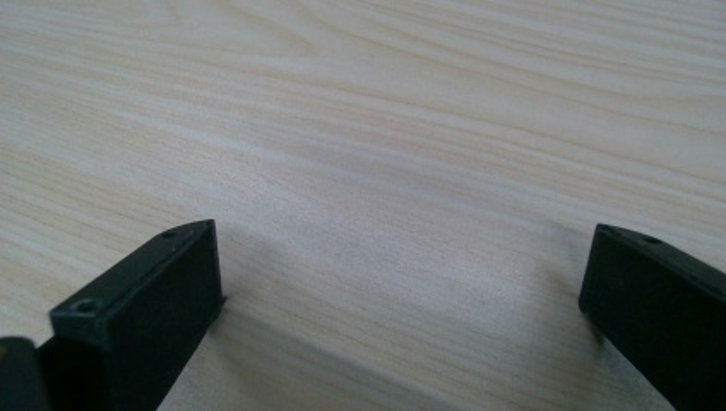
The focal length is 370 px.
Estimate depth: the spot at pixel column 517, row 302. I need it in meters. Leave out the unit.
0.100
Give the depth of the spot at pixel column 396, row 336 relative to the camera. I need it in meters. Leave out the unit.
0.096
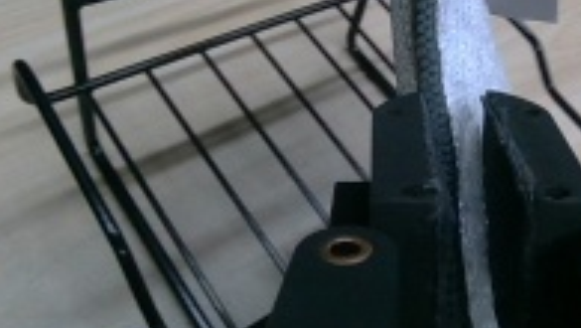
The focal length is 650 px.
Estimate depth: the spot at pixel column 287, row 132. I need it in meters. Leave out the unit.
0.233
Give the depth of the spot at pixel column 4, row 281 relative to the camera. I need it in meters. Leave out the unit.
0.193
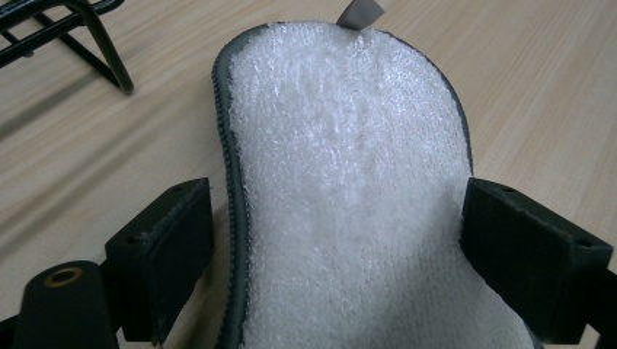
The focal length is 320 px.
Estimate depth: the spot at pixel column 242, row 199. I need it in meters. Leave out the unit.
0.089
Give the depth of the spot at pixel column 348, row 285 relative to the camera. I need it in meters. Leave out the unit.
0.083
